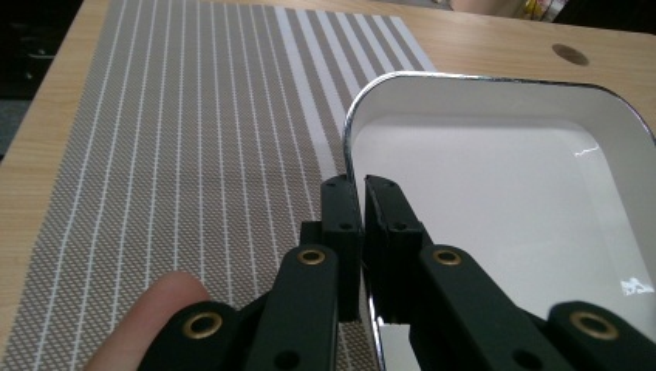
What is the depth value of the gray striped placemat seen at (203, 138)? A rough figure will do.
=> 22 centimetres
